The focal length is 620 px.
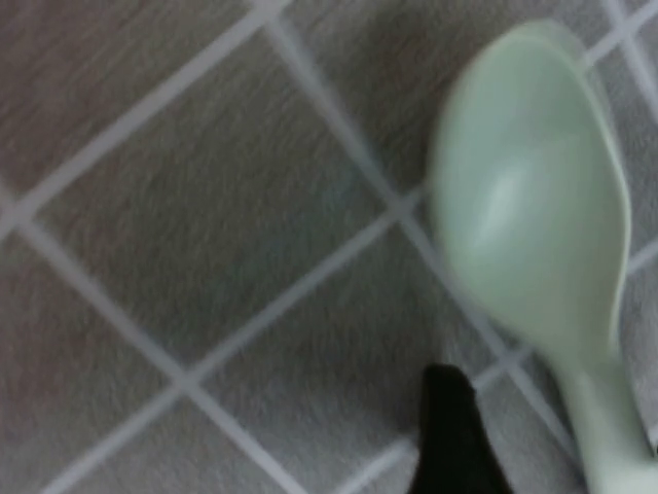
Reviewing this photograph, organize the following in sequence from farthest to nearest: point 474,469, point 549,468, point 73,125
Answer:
point 549,468, point 73,125, point 474,469

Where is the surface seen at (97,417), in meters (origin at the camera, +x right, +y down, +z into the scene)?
(-0.045, 0.032, 0.123)

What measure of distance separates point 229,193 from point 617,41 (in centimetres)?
8.0

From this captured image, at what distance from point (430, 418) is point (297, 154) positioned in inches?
2.13

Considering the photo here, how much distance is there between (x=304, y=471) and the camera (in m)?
0.13

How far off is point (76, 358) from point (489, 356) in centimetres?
8.4

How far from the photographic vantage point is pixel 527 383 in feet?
0.45

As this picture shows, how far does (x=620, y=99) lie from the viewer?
4.86 inches

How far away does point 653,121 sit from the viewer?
0.413 feet

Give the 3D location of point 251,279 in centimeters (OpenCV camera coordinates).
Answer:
(-1.4, 0.5, 12.1)

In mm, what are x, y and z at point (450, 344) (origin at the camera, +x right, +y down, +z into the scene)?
(27, 19, 132)

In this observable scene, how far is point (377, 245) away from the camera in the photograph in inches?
4.88

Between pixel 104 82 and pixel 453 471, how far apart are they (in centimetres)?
8.5

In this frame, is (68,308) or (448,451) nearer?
(448,451)

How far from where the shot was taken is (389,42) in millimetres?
115

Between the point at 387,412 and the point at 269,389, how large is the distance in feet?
0.09

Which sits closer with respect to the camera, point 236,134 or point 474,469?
point 474,469

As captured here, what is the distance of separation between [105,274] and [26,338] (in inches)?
0.74

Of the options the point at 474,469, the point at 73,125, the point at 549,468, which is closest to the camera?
the point at 474,469

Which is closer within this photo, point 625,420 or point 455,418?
point 455,418

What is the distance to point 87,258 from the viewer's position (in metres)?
0.12

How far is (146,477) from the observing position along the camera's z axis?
12.8cm

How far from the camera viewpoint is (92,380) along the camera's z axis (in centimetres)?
12.1
